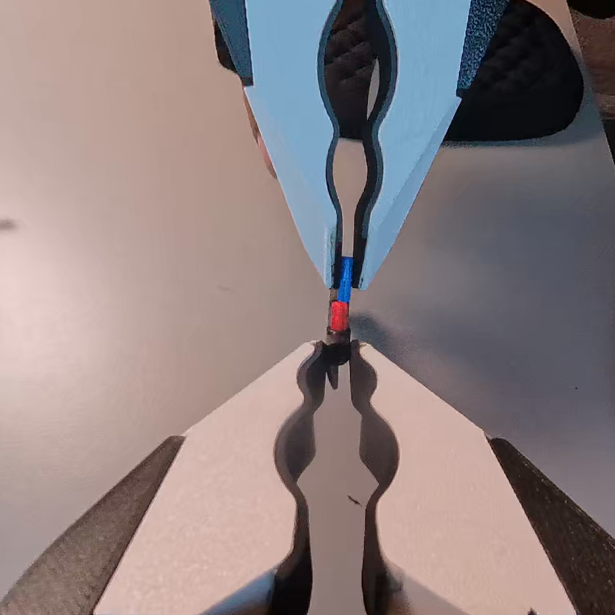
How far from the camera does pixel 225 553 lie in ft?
0.22

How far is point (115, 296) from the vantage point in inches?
9.11

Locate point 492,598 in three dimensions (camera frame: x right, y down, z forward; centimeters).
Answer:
(2.5, 4.0, 5.9)

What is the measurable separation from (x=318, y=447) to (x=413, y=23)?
0.460 feet

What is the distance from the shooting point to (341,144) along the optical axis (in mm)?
296

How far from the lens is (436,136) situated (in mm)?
156

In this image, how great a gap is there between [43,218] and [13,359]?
0.260 ft

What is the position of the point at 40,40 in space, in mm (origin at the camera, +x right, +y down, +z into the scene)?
(-160, -155, 344)

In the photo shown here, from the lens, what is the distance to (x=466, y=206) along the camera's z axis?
0.27 meters

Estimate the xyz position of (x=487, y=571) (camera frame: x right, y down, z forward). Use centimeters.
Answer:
(2.6, 3.8, 6.3)

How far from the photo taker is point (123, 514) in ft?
0.25

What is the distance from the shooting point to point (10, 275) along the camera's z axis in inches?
9.34

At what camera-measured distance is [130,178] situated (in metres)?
0.28

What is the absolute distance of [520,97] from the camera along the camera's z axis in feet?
0.96
